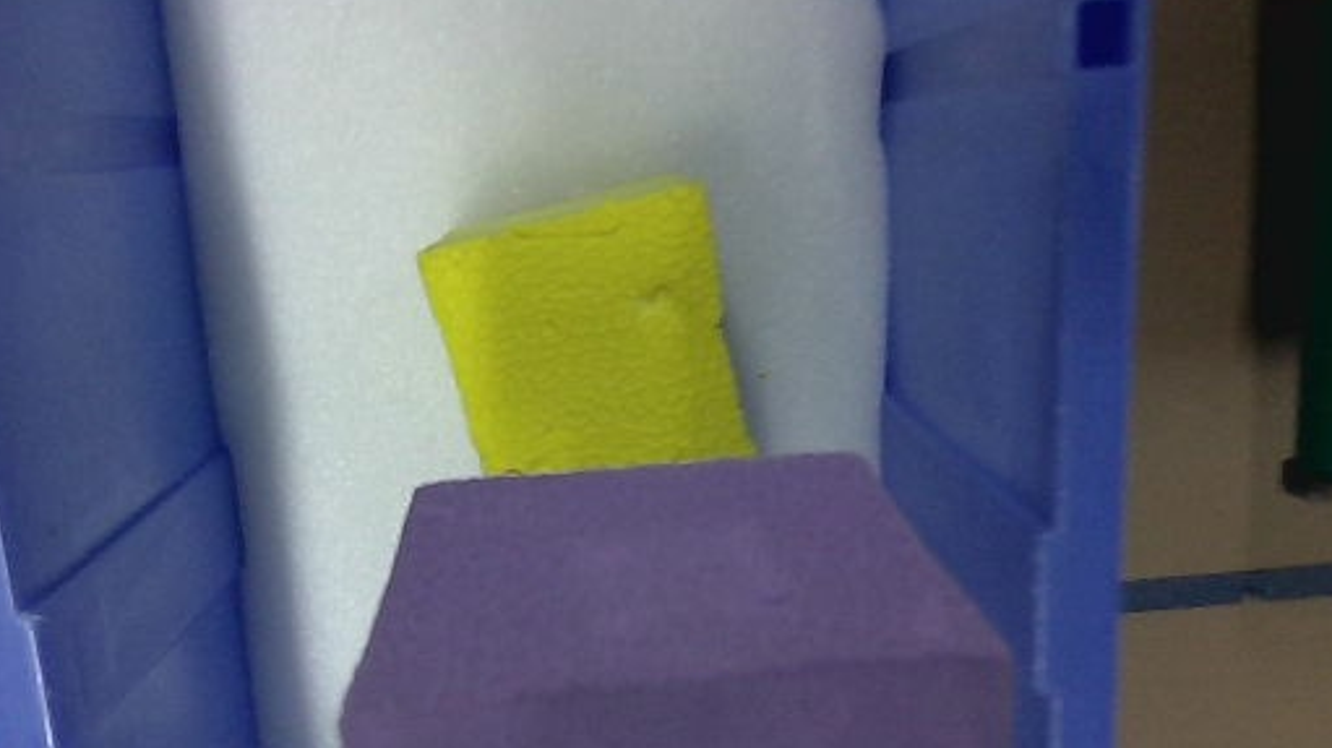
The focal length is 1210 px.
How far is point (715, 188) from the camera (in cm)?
29.9
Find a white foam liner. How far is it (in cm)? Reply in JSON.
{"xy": [514, 71], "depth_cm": 29.4}
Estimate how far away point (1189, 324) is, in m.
0.33
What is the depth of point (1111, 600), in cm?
20.6
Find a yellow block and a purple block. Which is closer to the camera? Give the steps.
Yellow block: pixel (590, 329), depth ~ 24.4 cm
Purple block: pixel (681, 733), depth ~ 10.6 cm
Compare the depths: 10.6 < 24.4
Answer: purple block
